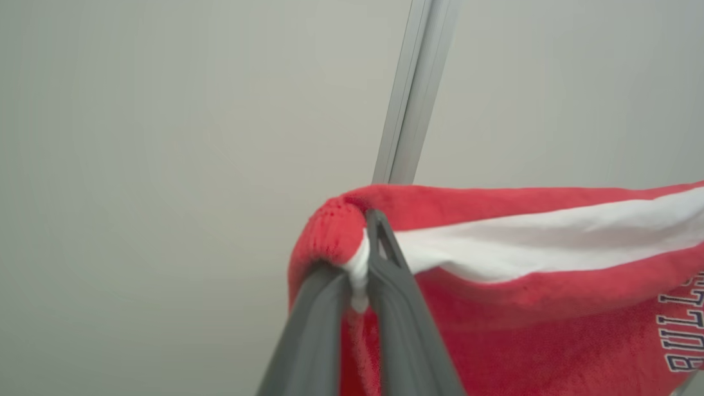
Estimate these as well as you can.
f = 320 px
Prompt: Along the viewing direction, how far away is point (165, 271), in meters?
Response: 0.388

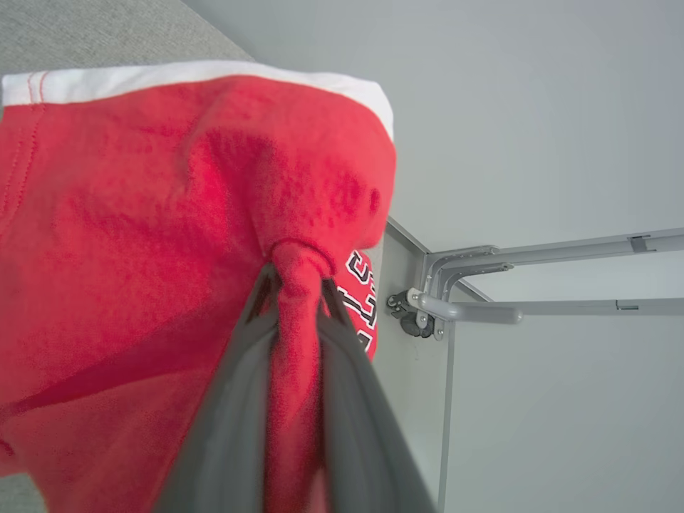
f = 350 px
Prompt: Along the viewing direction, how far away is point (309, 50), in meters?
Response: 0.518

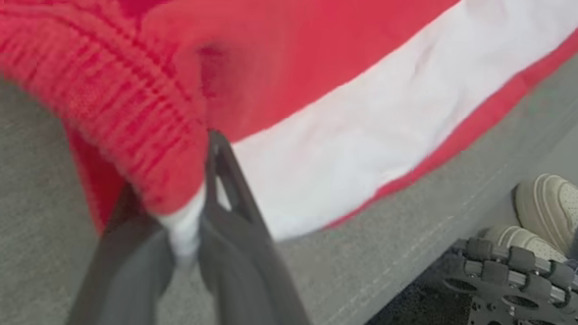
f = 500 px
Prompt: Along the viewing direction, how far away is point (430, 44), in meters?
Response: 0.206

